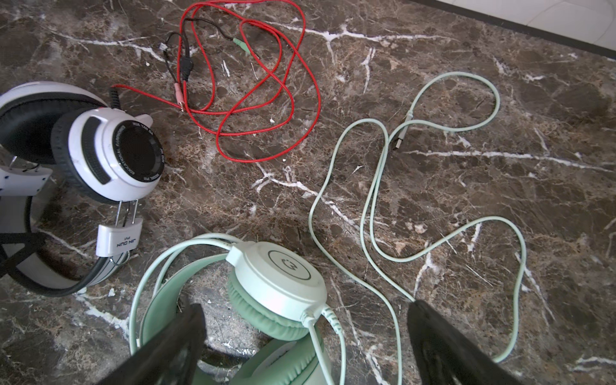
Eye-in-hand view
If the camera panned right, would the white-and-black headphones seen at [109, 156]'s distance from the centre of the view grow? Yes.
If the photo were cut vertically halfway between the white-and-black headphones seen at [109, 156] and the mint green headphones seen at [279, 276], would the white-and-black headphones seen at [109, 156] be on the right or left piece? Left.
